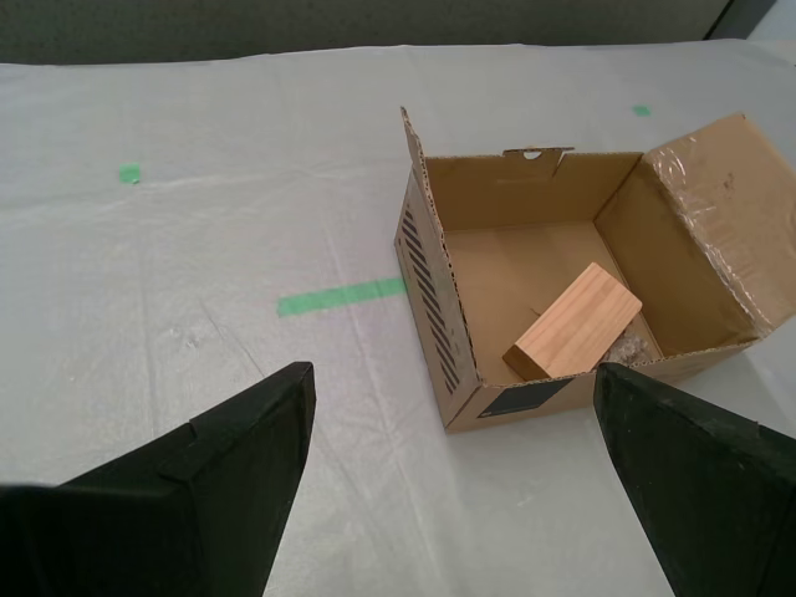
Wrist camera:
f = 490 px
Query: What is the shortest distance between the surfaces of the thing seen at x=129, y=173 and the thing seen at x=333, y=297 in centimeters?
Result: 19 centimetres
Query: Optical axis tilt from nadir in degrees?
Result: 32°
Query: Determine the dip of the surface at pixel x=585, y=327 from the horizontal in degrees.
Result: 5°
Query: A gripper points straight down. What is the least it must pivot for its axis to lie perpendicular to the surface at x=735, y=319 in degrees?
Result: 90°
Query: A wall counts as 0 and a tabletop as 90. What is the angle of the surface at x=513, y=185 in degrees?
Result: 1°
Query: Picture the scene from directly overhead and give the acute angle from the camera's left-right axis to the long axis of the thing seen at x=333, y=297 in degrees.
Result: 17°
